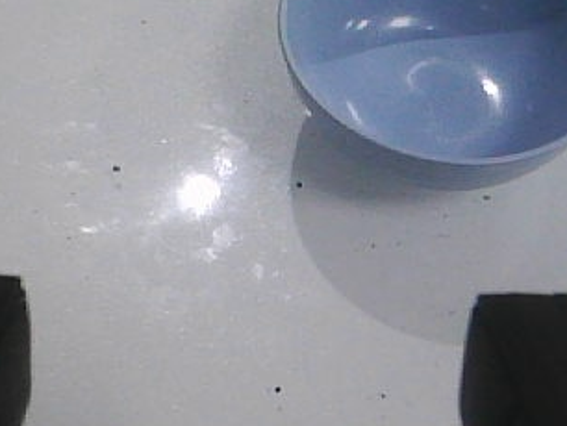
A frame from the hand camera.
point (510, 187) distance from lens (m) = 0.384
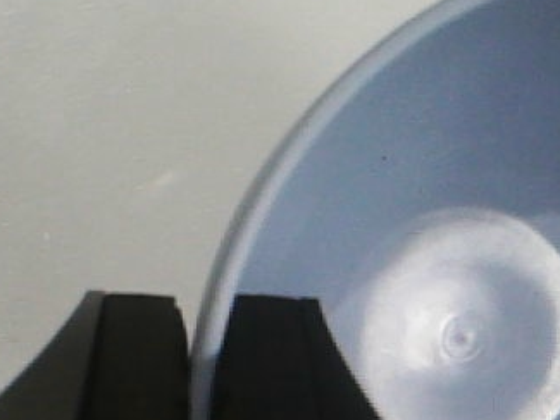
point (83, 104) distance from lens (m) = 0.240
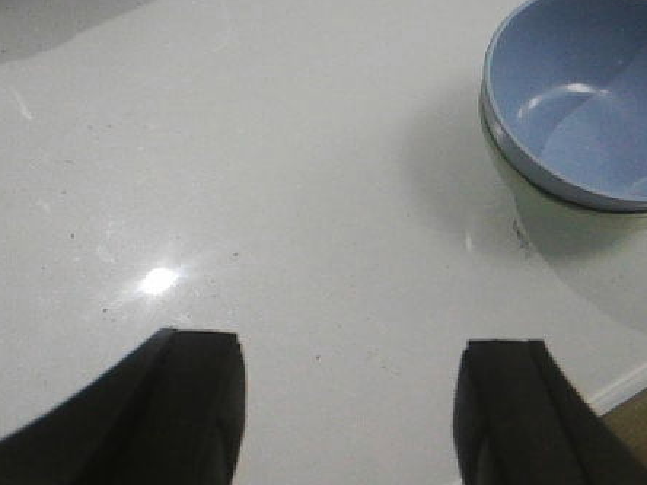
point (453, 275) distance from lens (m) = 0.389
